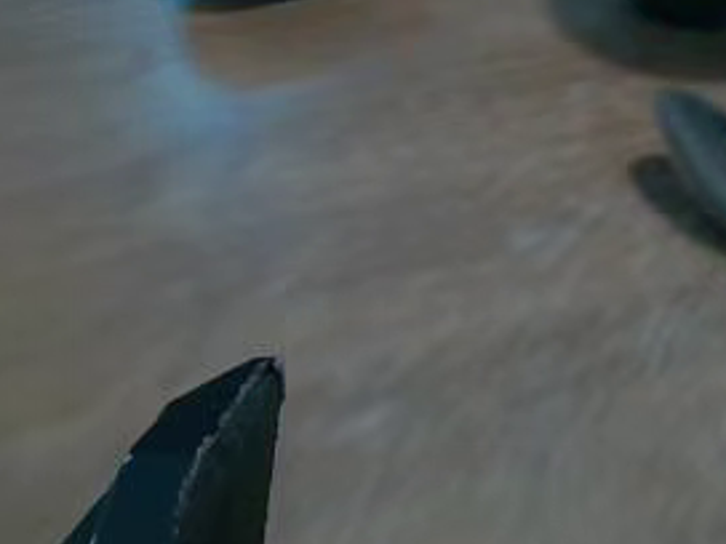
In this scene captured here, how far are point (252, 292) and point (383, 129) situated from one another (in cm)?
8.1

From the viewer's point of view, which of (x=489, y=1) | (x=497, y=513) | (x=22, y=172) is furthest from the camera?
(x=489, y=1)

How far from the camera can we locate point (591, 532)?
0.760 ft

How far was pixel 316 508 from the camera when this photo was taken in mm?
234

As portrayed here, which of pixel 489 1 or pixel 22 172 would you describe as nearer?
pixel 22 172

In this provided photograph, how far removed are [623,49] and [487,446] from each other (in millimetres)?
188

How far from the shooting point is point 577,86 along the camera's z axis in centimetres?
35.9

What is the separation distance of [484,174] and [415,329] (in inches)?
2.67

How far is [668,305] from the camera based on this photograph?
0.933 feet

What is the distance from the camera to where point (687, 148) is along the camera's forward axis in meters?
0.32

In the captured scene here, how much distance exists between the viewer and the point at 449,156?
0.33m

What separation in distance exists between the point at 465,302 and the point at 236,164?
0.271 ft

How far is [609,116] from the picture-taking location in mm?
347

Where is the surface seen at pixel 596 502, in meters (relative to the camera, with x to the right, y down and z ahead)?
(0.052, 0.051, 0.237)

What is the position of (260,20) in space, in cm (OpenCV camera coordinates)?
(-3.4, -8.7, 37.7)

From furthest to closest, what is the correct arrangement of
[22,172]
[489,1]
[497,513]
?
1. [489,1]
2. [22,172]
3. [497,513]

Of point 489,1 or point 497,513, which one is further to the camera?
point 489,1

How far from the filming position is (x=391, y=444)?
0.809 ft

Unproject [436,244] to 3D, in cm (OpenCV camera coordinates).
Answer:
(2.1, -0.8, 29.7)

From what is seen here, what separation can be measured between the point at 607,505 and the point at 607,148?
0.443 feet

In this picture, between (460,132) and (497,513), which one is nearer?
(497,513)

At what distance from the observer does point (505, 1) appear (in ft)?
1.30

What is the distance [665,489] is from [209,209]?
141 millimetres
